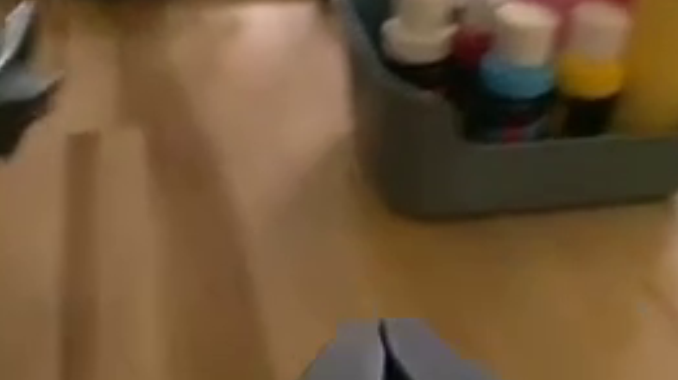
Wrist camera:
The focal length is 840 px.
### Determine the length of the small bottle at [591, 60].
approx. 6.5 cm

